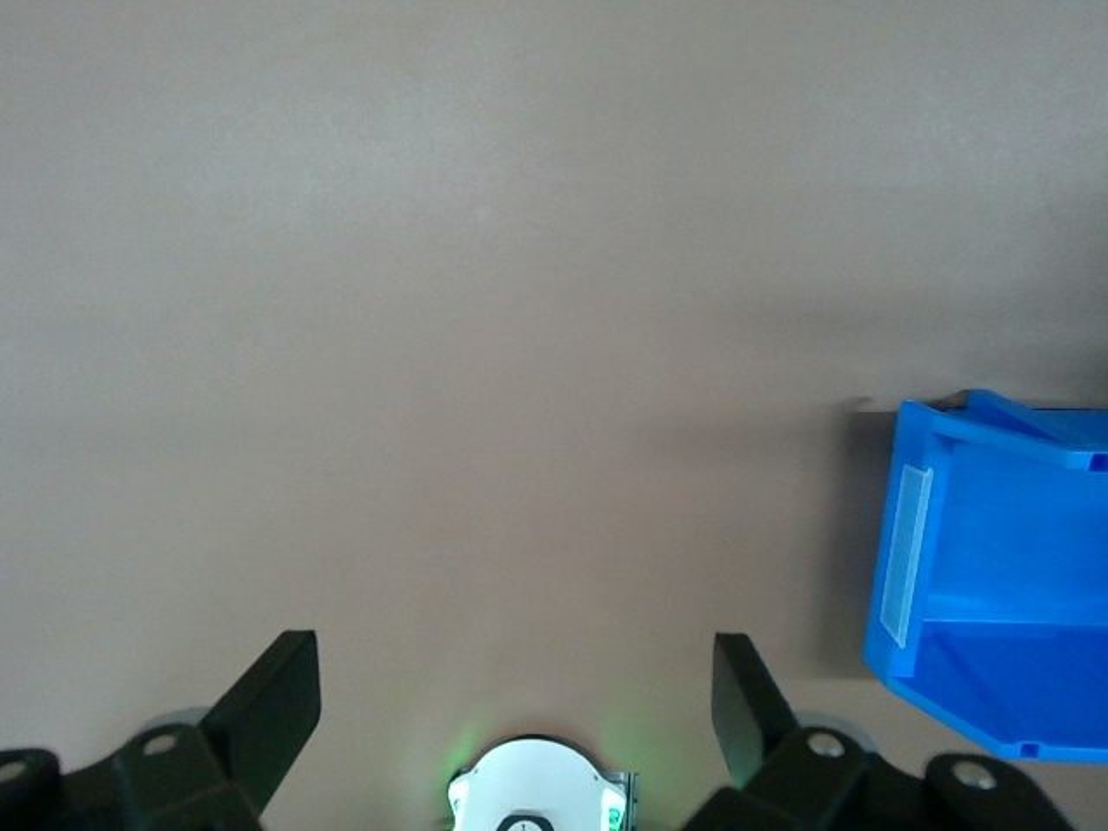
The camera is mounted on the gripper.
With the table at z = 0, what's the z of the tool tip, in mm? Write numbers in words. Four hundred twenty-eight millimetres.
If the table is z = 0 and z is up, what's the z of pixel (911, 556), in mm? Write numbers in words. Fifty-five millimetres.
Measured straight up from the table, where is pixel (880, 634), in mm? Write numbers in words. Thirty-five millimetres.
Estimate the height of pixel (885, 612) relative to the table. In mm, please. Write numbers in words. Thirty-five millimetres.
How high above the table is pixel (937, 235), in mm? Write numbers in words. Zero millimetres.
